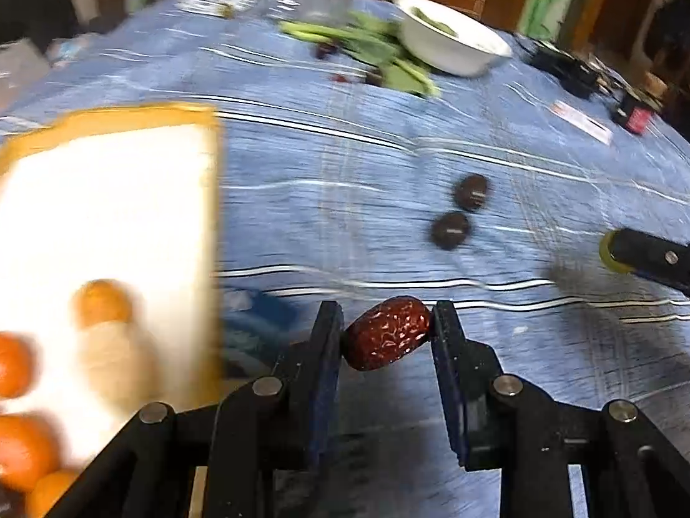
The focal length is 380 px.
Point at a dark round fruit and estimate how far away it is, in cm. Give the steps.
Location: (453, 226)
Edges: (433, 242), (467, 217)
Size in the image = sqrt((467 - 433)^2 + (242 - 217)^2) = 42 px
Real size: about 2.6 cm
Depth = focal length * real size / size in the image = 380 * 2.6 / 42 = 23.5 cm
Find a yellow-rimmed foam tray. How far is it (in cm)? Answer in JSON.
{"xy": [109, 192], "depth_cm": 21.0}
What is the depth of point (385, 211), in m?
0.25
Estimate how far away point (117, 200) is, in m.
0.21
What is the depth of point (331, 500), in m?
0.12
